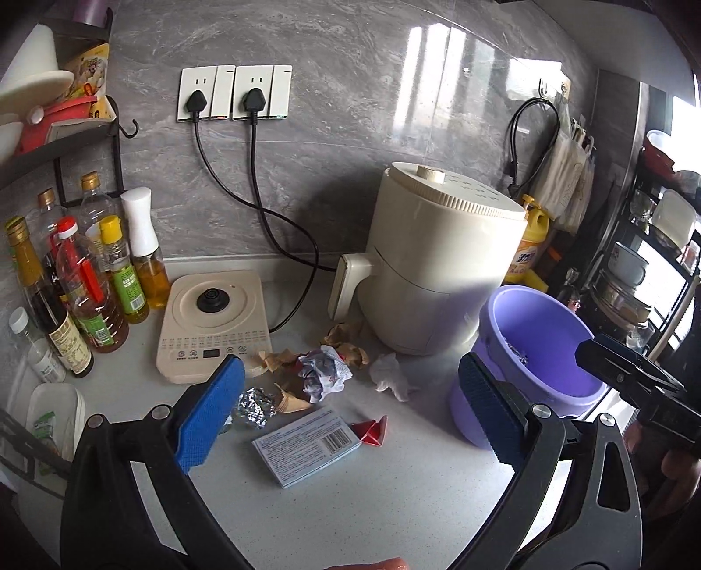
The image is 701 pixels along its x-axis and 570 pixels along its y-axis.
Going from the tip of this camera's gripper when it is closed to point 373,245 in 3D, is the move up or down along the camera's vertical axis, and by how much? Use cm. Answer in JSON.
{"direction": "up", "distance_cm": 8.9}

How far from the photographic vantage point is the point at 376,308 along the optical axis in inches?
15.87

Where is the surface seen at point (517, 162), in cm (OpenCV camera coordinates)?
(38.5, -27.2, 48.8)

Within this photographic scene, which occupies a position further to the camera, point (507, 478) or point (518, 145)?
point (518, 145)

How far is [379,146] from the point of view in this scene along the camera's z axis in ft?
1.389

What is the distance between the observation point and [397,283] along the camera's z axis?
1.154ft

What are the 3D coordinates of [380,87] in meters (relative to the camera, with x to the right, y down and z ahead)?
(0.050, -0.317, 0.357)

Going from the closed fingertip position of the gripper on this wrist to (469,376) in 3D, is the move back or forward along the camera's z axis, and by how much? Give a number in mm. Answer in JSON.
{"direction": "back", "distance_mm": 34}

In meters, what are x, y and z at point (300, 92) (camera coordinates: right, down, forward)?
(-0.075, -0.289, 0.334)

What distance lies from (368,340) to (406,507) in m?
0.262

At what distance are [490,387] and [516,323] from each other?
319mm

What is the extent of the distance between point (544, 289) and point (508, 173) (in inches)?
12.16

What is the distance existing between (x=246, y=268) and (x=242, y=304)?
0.098m

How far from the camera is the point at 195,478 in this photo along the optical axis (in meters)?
0.201

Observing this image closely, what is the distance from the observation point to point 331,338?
1.256 feet

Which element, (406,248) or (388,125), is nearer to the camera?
(406,248)

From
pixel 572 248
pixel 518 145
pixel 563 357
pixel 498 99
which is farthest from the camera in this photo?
pixel 572 248

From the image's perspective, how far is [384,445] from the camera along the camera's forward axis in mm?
283

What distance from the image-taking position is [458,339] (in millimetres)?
404

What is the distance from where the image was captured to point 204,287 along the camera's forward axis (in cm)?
42.1

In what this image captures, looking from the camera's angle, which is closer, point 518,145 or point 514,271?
point 518,145

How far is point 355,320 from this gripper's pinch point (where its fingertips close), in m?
0.324

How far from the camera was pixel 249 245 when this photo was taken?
46.9 centimetres

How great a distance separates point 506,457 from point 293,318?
0.402m

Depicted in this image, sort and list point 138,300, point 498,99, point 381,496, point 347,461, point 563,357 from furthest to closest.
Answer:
point 498,99 > point 138,300 > point 563,357 > point 347,461 > point 381,496

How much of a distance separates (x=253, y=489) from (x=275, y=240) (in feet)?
1.287

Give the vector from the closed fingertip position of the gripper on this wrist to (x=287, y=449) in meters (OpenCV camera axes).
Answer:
(-0.066, 0.144, 0.111)
